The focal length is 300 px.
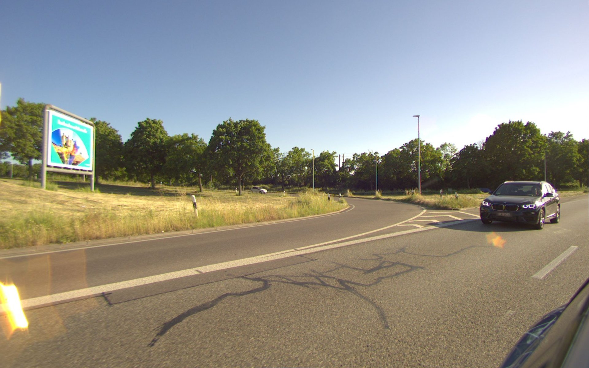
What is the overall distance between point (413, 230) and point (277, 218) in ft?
20.5

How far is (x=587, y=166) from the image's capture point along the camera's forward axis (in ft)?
253

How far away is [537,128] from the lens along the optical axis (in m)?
71.1

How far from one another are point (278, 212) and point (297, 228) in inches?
150

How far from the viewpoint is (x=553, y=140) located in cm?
7672

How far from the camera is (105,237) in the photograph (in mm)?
8103

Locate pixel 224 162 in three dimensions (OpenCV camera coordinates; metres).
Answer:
(-11.78, -2.98, 54.01)

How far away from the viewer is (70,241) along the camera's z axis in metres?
7.49

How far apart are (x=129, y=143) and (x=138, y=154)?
2601mm

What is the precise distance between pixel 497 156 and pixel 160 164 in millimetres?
79962

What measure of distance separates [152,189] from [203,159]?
517 inches

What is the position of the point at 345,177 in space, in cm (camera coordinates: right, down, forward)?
(1430, -85, 7926)

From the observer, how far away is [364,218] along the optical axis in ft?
44.2

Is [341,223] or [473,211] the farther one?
[473,211]

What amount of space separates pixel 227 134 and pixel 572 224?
52739mm

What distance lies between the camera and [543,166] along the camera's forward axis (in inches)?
2814

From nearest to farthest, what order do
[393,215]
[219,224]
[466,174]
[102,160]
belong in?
[219,224] < [393,215] < [102,160] < [466,174]

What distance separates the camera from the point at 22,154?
185ft

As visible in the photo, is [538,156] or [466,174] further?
[466,174]

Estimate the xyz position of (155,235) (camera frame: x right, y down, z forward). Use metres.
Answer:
(-3.93, 1.55, 8.87)

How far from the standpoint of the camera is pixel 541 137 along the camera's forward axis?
7146 cm

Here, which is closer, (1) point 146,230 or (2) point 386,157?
(1) point 146,230

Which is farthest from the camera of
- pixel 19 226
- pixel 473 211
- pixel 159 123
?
pixel 159 123
